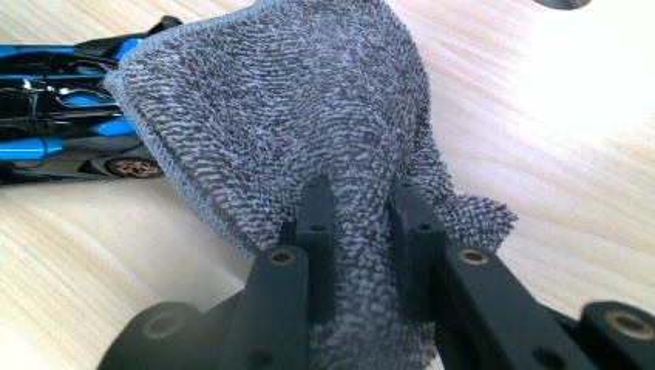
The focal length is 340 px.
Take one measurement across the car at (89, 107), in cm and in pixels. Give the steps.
Real size ≈ 6.3 cm
Edges: (87, 42), (93, 178)
Size in the image = √((93 - 87)² + (178 - 42)²) = 136 px
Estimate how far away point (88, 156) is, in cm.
13.7
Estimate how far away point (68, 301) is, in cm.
13.6
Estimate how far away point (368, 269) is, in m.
0.08
